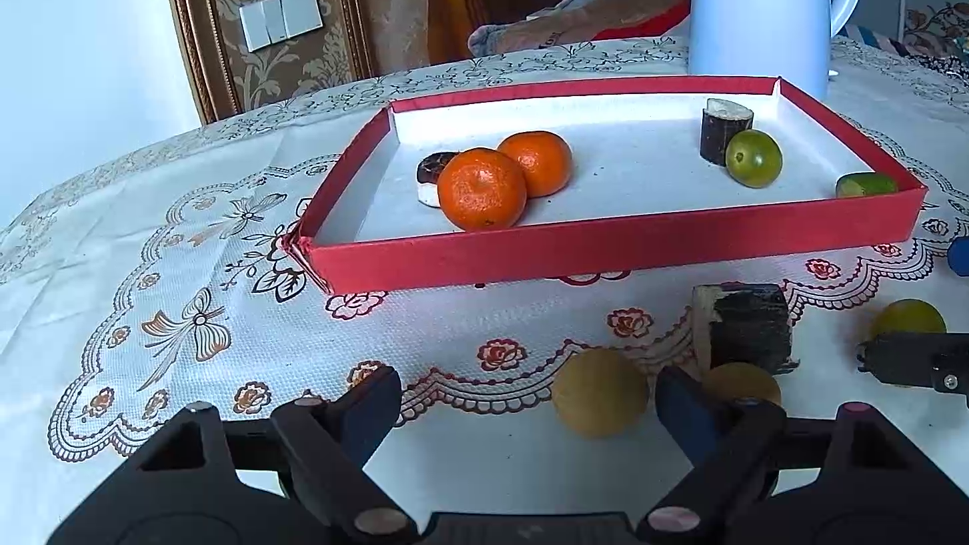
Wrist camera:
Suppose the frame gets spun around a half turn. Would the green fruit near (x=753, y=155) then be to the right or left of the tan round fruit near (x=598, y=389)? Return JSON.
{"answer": "left"}

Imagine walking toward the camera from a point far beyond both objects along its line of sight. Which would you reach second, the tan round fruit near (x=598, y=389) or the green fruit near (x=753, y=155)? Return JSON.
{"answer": "the tan round fruit"}

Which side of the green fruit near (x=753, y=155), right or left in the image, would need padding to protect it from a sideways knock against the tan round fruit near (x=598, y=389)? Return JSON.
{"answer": "left"}

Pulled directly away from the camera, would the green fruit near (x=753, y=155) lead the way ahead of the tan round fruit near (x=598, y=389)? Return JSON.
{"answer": "yes"}

